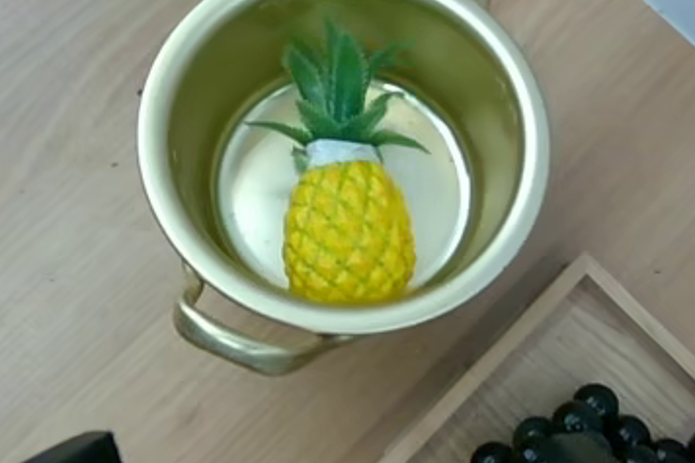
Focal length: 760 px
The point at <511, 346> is 23 millimeters above the tabletop.
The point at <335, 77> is 56 millimeters above the tabletop.
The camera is 352 millimeters above the tabletop.
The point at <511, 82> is 67 millimeters above the tabletop.
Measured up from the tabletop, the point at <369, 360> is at 0 millimeters.
